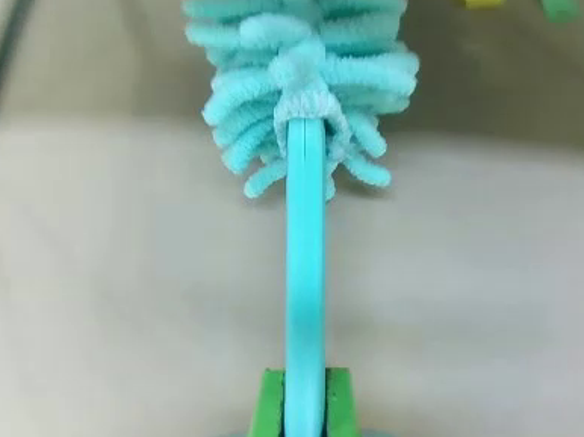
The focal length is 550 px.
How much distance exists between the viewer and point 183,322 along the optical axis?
0.736ft

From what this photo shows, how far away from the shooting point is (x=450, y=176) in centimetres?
22.6

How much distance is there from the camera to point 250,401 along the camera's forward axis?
0.701ft

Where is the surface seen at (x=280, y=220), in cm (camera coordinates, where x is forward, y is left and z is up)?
(23.0, 0.5, -0.1)

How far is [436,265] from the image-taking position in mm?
218

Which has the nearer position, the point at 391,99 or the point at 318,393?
the point at 318,393

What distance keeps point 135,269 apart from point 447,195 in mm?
138

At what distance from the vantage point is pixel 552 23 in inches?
9.33

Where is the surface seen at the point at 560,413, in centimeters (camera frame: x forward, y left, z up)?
(19.8, -11.2, -8.0)

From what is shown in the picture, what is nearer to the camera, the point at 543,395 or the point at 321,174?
the point at 321,174

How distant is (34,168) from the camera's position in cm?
25.0

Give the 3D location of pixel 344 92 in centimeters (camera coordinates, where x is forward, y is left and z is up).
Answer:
(14.5, -1.4, 3.4)

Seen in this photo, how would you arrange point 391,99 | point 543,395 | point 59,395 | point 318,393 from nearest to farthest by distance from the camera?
point 318,393 < point 391,99 < point 543,395 < point 59,395

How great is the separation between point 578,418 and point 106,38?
0.288 metres

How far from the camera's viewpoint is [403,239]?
0.222 metres

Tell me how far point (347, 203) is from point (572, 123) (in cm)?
11.2

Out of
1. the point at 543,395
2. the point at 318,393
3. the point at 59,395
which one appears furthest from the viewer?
the point at 59,395

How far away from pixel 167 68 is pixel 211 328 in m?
0.126

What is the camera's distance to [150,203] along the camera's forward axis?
238 mm

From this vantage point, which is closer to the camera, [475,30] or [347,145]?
[347,145]

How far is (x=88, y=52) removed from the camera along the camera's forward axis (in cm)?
26.3

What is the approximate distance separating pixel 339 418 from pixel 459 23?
197 millimetres

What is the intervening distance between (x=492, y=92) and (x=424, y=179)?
5.3 cm
